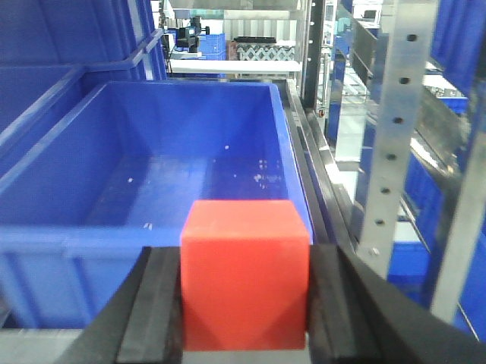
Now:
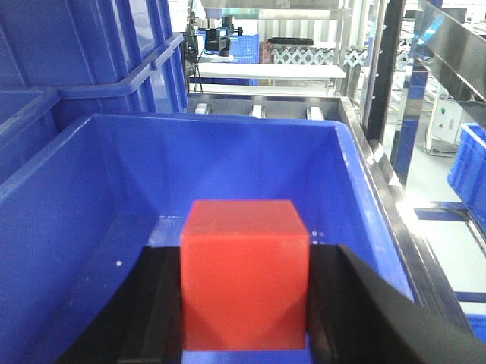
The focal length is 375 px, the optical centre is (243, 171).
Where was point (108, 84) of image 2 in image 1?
[117, 61]
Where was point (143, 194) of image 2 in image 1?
[141, 140]
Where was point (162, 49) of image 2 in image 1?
[150, 39]
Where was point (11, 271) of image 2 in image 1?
[72, 167]
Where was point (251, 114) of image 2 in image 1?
hidden
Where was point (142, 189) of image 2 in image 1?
[141, 136]
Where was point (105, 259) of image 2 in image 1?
[119, 179]
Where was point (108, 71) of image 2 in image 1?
[116, 52]
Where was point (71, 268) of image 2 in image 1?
[99, 180]
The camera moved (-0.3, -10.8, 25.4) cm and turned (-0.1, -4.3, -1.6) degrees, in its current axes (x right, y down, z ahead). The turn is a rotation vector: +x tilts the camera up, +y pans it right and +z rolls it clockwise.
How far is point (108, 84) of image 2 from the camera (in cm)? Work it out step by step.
Same point in image 1: (117, 61)
Lens distortion: small
Without the rotation = (117, 61) rotated by (0.1, 4.3, 1.6) degrees = (151, 60)
Shift in x = 151 - 108 = 43 px
Pixels from centre = 151 - 243 = -92 px
Depth = (focal length * move right - pixels from centre * move ahead) / shift = (375 * (-0.3) - (-92) * 25.4) / 43 = (-112.5 - (-2336.8)) / 43 = 2224.3 / 43 = 51.7 cm
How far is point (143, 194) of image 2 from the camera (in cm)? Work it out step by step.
Same point in image 1: (141, 140)
Lens distortion: small
Without the rotation = (141, 140) rotated by (0.1, 4.3, 1.6) degrees = (172, 137)
Shift in y = 137 - 194 = -57 px
Pixels from centre = 137 - 171 = -34 px
Depth = (focal length * move down - pixels from centre * move ahead) / shift = (375 * (-10.8) - (-34) * 25.4) / (-57) = (-4050 - (-863.6)) / (-57) = -3186.4 / (-57) = 55.9 cm
